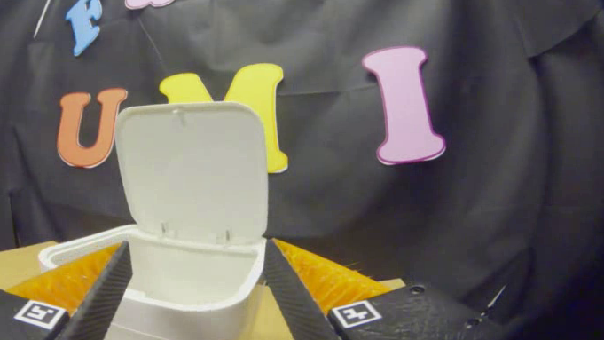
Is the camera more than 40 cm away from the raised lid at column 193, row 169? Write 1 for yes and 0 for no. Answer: 0
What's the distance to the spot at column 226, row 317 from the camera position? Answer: 18.5 cm.
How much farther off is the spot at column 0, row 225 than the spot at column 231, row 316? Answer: 43.2 cm, approximately.
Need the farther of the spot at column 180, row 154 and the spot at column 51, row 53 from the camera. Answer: The spot at column 51, row 53 is deeper.
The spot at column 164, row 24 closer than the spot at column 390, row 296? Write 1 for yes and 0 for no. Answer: 0
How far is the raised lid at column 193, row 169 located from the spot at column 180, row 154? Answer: 2.7 cm or so.
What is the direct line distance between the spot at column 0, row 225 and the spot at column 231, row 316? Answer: About 118.0 cm apart.
